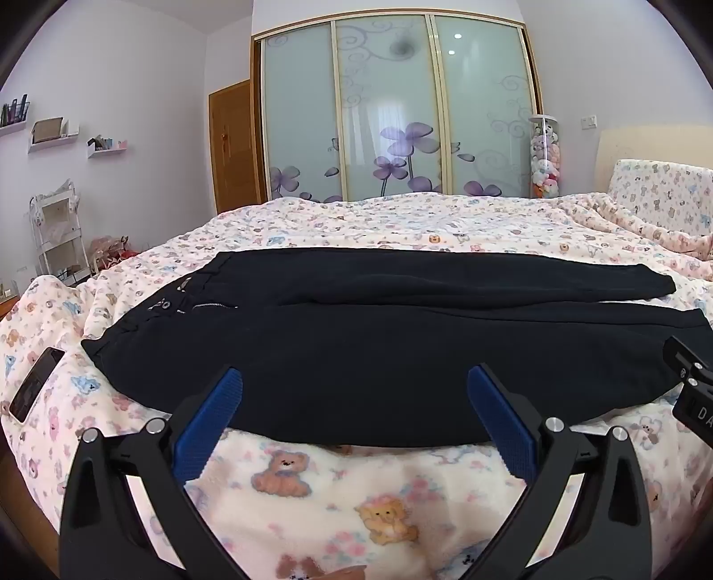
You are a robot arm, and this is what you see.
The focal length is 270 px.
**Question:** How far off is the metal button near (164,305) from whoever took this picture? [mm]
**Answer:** Roughly 349 mm.

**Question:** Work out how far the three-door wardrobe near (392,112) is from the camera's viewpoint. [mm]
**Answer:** Roughly 1850 mm.

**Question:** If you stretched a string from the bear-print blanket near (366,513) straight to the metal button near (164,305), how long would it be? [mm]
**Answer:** Roughly 401 mm.

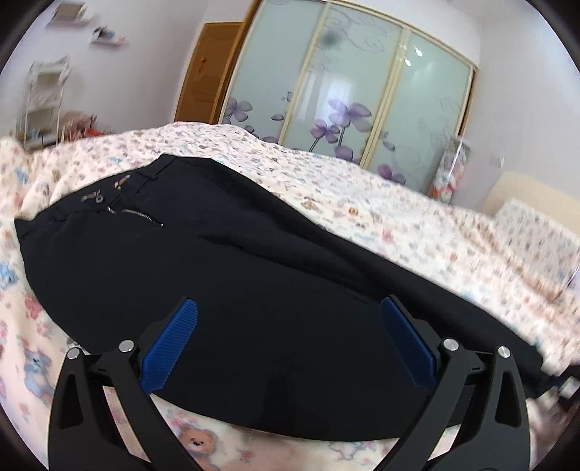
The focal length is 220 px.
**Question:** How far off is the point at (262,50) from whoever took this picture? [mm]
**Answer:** Roughly 1676 mm.

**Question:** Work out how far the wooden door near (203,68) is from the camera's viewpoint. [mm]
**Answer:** Roughly 2256 mm.

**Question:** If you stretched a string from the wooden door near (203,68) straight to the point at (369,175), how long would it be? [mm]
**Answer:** Roughly 2823 mm.

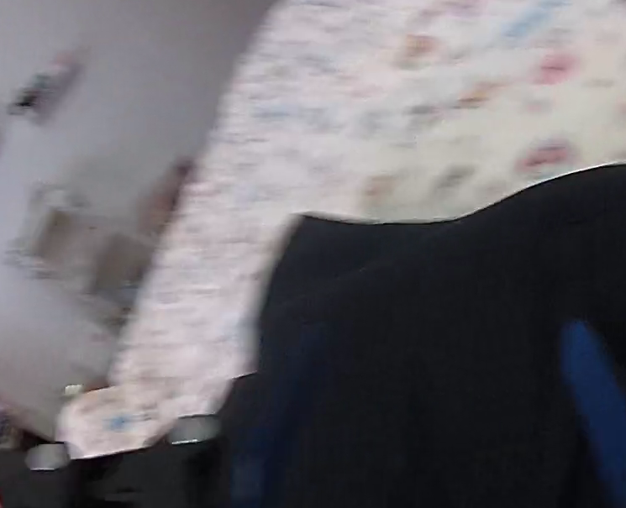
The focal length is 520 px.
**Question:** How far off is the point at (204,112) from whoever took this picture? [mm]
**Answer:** Roughly 2823 mm.

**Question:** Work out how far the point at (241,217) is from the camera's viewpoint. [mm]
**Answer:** Roughly 652 mm.

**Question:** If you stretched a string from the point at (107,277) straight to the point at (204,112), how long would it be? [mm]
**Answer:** Roughly 1132 mm.

